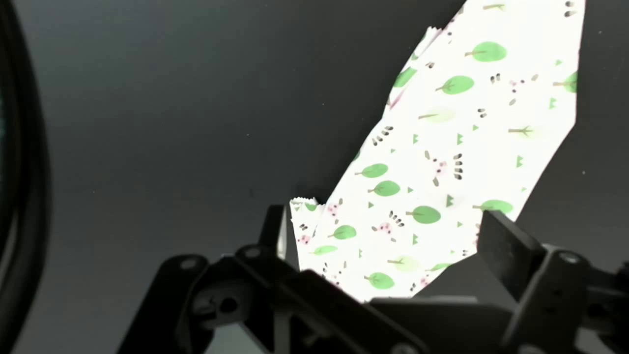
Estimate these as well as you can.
1. I'm trying to tell which is farther from the camera, the spot at pixel (94,43) or the spot at pixel (134,282).
spot at pixel (134,282)
2. I'm trying to tell which is farther from the camera, the spot at pixel (179,205) or the spot at pixel (275,277).
spot at pixel (179,205)
3. I'm trying to tell which is farther from the camera, the spot at pixel (324,51) or the spot at pixel (539,282).
spot at pixel (324,51)
4. Find the distance between the spot at pixel (282,106) and the camera. Use m. Number only.
0.259
5. distance from the spot at pixel (134,282) to the spot at pixel (275,277)? Use m. Number only.
0.369
